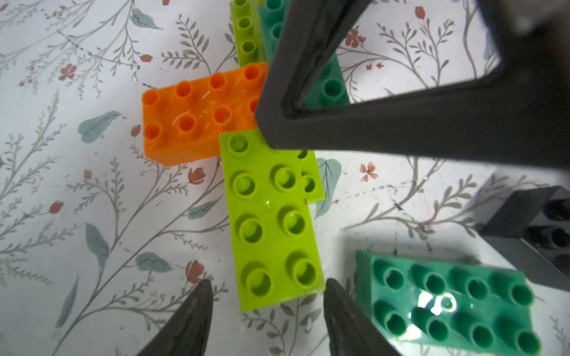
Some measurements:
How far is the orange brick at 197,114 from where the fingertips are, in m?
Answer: 0.086
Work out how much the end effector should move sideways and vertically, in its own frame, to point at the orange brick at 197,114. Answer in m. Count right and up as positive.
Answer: [-0.035, 0.070]
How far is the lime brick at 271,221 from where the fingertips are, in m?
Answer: 0.038
